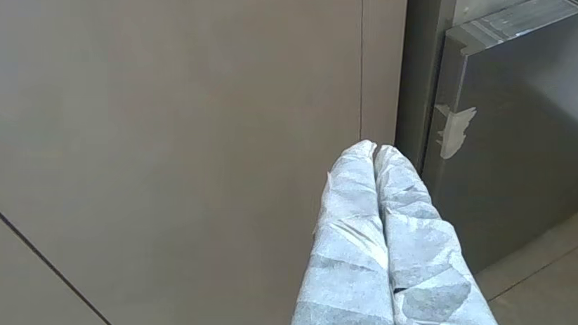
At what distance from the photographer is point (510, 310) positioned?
1.098m

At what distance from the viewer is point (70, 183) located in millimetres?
549

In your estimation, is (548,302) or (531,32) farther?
(548,302)

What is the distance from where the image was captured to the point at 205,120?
0.565 metres

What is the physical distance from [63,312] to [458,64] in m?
0.660

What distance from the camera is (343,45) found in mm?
577

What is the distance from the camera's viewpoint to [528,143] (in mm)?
783

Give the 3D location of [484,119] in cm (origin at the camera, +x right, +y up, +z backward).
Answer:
(29.4, 6.5, -66.5)

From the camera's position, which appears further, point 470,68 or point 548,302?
point 548,302

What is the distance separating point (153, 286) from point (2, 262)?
0.716 feet

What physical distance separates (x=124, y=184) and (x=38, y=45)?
0.199 meters

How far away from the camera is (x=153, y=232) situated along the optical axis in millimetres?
660

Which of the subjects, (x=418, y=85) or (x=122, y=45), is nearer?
(x=122, y=45)

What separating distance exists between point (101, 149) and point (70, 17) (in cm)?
15.5

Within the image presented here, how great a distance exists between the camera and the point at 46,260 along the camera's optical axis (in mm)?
618

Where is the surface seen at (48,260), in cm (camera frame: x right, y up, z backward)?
(-30.8, -12.8, -61.7)

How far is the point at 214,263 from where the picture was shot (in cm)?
76.8

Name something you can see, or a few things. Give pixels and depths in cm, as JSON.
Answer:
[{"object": "pale cabinet panel", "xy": [129, 103], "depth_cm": 51.0}]
